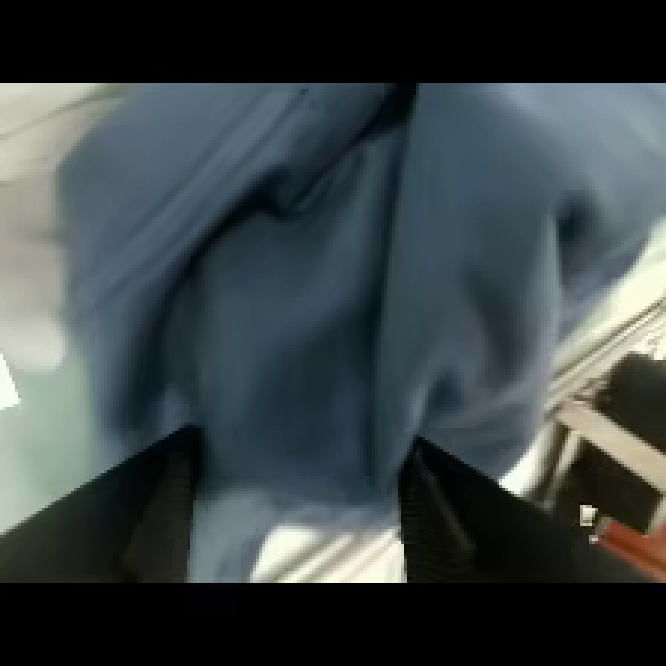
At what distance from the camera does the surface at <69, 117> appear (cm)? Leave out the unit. 16.5
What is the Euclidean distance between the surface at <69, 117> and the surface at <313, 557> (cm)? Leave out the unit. 23.4
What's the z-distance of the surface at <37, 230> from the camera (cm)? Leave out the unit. 16.6
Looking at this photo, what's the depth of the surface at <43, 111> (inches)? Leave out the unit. 6.3
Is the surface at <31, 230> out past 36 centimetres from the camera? no
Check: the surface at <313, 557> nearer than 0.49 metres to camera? yes
